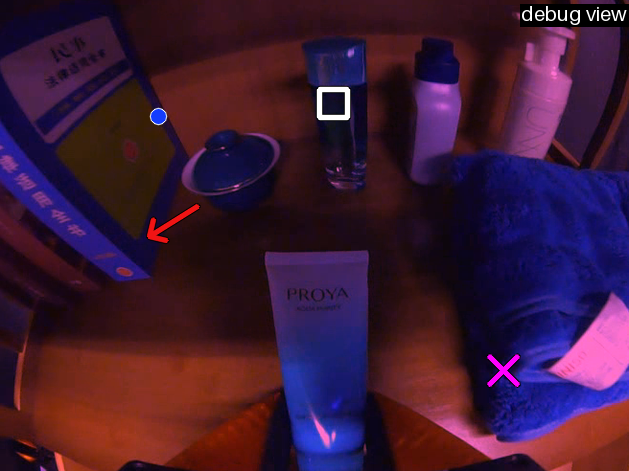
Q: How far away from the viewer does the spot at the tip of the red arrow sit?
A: 246 mm
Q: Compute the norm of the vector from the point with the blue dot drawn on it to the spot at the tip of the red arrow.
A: 147 mm
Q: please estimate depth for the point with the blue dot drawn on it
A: 276 mm
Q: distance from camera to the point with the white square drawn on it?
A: 202 mm
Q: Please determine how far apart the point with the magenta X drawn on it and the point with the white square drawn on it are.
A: 210 mm
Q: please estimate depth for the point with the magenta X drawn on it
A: 111 mm
